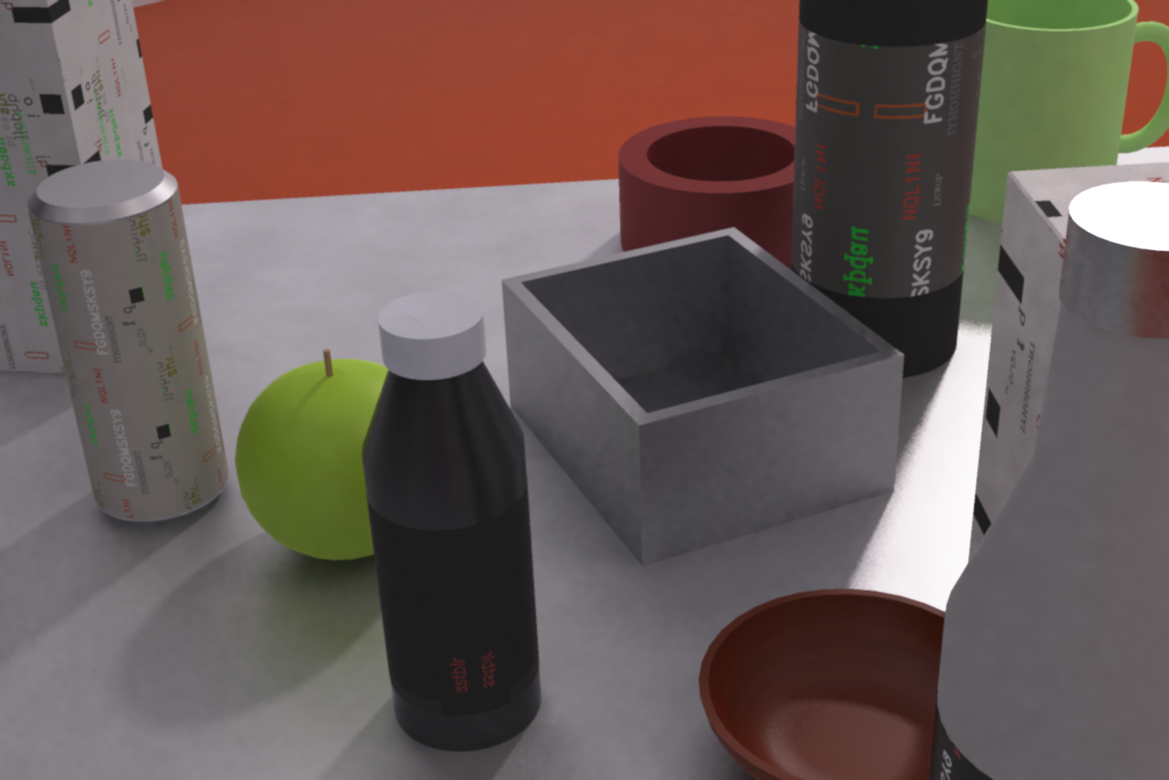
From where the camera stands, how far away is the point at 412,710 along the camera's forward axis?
1.648 ft

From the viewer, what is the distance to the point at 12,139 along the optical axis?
672 millimetres

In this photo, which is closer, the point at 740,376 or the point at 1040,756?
the point at 1040,756

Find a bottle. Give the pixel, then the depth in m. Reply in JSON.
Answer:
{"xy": [450, 531], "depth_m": 0.461}

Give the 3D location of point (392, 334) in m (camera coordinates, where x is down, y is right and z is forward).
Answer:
(-0.015, -0.054, 0.444)

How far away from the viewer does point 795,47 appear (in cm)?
307.9

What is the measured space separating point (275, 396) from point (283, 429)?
0.02 metres

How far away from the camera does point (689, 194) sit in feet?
2.51

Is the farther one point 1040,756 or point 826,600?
point 826,600

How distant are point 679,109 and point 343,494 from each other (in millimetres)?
2324

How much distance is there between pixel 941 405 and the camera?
67.7cm

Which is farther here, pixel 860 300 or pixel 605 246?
pixel 605 246

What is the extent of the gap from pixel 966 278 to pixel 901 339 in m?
0.11

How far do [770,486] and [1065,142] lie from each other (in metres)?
0.32

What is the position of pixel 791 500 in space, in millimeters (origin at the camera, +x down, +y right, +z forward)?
(42, 78, 602)

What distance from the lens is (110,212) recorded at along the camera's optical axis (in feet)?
1.82

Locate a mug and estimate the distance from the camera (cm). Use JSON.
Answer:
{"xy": [1057, 90], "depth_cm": 79.2}

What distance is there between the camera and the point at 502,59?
10.097 feet

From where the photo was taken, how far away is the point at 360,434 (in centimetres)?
55.7
